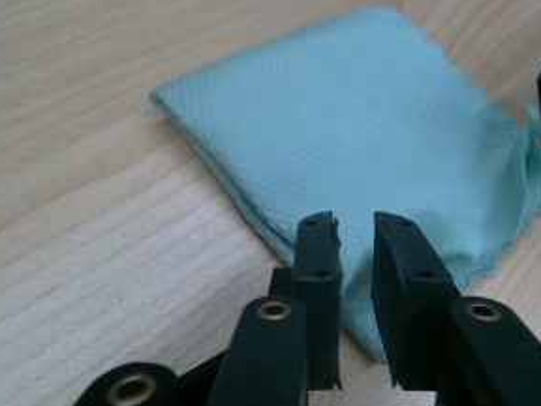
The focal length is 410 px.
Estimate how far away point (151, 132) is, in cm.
15.1
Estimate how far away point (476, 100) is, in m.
0.18
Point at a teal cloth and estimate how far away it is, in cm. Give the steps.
Pixel: (337, 121)
Edges: (274, 41), (486, 271)
Span in the image = √((486 - 274)² + (271 - 41)²) = 313 px
Real span ≈ 12.6 cm
Depth = focal length · real span / span in the image = 410 · 12.6 / 313 = 16.5 cm
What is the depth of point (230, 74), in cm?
16.2
